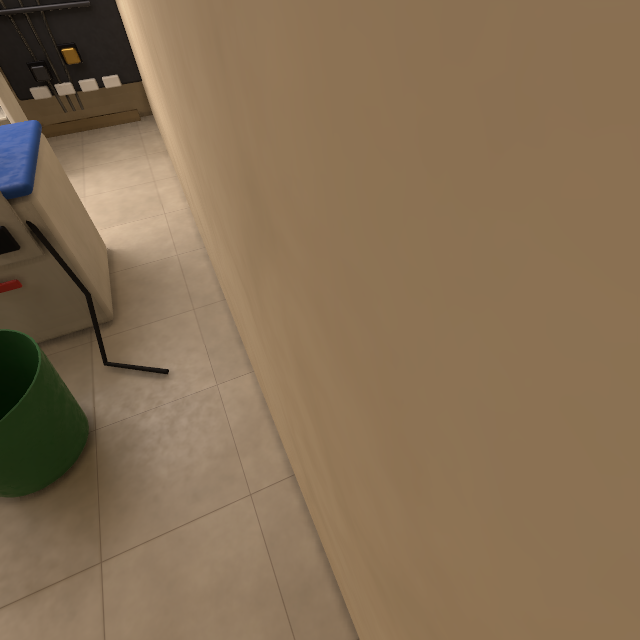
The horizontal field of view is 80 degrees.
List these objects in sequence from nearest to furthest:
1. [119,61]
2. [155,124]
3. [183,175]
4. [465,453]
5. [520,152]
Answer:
1. [520,152]
2. [465,453]
3. [183,175]
4. [119,61]
5. [155,124]

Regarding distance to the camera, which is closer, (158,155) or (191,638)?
(191,638)

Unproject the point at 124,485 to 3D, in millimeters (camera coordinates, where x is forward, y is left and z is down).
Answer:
(1650, 850, 719)

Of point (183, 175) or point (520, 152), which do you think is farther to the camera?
point (183, 175)

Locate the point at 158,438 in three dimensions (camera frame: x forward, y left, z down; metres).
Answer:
(1.791, 0.762, 0.559)

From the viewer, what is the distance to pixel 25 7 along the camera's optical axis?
3.27 m

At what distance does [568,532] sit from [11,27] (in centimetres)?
502.6

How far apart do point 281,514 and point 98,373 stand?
4.138ft

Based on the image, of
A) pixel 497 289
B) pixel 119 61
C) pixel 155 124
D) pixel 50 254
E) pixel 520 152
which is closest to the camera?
pixel 520 152

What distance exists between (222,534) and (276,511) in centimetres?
22.5

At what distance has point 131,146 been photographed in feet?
13.11

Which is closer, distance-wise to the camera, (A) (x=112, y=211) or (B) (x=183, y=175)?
(B) (x=183, y=175)

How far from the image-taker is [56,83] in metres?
3.72

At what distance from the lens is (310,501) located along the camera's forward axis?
130.9 centimetres

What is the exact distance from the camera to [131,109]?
4455 mm

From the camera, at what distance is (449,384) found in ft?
0.60

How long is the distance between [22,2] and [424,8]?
4.87 m

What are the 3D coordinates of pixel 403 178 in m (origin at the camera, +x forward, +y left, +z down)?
(0.164, -0.036, -0.061)

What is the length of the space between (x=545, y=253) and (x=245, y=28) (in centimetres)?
30.4

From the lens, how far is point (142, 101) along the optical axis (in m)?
4.45

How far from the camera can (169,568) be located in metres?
1.44

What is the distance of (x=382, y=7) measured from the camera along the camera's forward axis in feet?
0.46

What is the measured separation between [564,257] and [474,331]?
2.09 inches
